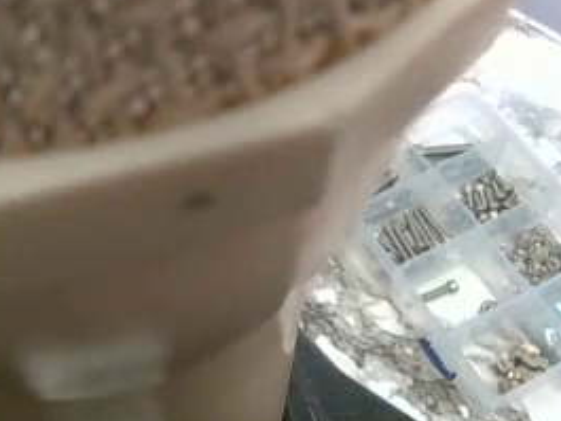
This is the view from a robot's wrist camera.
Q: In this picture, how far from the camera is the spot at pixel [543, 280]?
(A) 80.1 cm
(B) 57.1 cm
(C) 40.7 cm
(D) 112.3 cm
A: B
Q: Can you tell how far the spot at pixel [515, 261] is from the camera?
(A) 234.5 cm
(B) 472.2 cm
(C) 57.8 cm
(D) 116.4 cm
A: C
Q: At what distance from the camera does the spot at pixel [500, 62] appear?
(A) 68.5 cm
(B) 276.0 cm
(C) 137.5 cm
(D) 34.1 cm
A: A
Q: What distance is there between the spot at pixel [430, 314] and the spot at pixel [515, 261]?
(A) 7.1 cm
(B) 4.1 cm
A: A
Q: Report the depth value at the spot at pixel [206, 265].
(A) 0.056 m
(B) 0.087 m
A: A
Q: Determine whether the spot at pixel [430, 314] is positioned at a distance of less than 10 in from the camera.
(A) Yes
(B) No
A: B
